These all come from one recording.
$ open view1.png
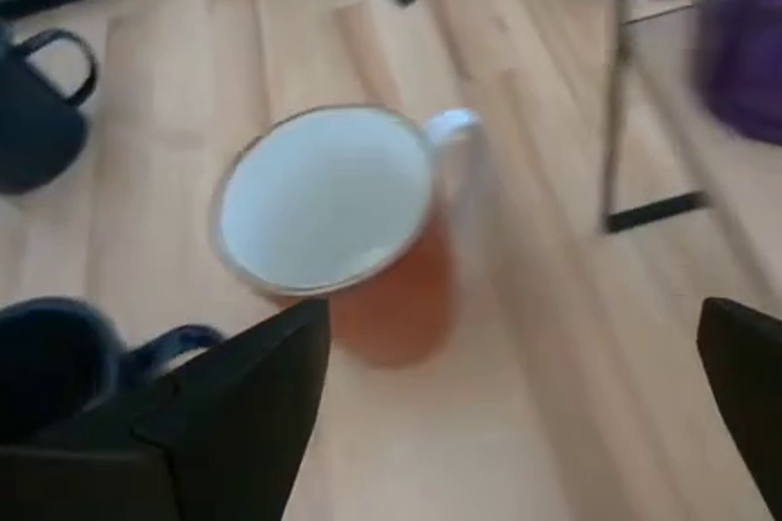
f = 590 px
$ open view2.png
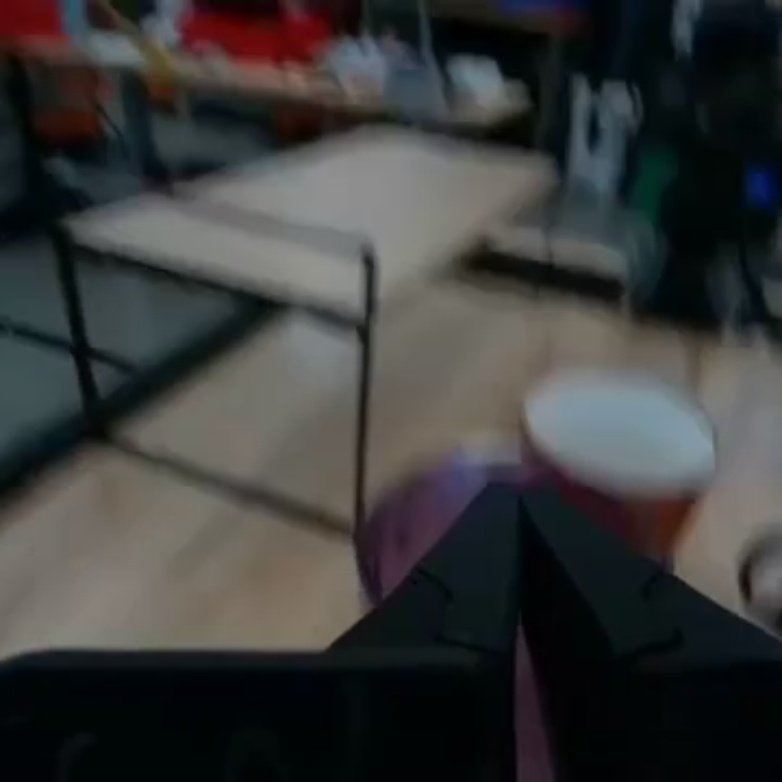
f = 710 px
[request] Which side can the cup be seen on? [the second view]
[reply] right
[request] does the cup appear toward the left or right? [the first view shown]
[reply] left
